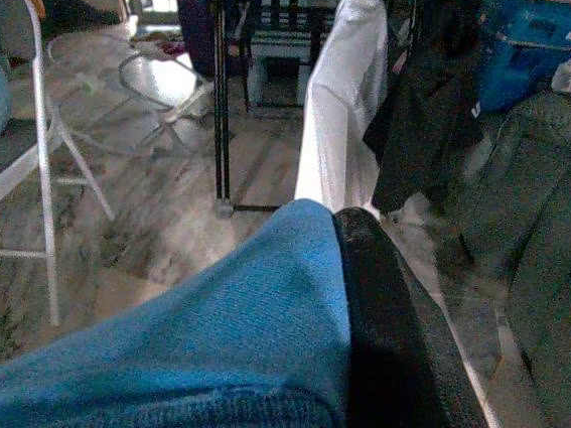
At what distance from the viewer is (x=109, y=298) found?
1.085m

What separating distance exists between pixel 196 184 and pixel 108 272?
1.477 feet

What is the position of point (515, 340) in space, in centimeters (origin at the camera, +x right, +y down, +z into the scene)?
(57.3, 31.7, 100.1)

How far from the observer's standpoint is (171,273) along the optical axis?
45.50 inches

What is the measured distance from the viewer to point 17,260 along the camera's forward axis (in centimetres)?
116.7

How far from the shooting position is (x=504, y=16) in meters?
0.906

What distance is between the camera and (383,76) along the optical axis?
81.8 centimetres

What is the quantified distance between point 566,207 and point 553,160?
4.28 inches

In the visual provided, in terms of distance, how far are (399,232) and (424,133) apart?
2.090 ft

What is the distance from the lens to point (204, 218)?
1333 millimetres

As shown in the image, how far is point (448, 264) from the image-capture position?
1.189 meters

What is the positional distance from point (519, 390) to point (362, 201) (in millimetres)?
563

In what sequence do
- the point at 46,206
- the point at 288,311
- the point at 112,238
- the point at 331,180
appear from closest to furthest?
1. the point at 288,311
2. the point at 331,180
3. the point at 46,206
4. the point at 112,238

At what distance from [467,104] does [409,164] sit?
149 mm

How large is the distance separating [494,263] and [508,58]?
0.502 meters

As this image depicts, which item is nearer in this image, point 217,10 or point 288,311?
point 288,311

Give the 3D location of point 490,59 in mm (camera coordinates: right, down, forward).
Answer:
(488, -366, 951)

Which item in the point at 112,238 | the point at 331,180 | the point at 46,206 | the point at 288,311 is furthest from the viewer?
the point at 112,238

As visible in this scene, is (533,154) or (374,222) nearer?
(374,222)

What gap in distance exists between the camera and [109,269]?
115.8 cm

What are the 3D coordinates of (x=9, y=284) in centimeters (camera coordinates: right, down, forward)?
(-73.7, 18.8, 110.4)

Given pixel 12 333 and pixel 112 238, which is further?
pixel 112 238

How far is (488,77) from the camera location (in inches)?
38.08
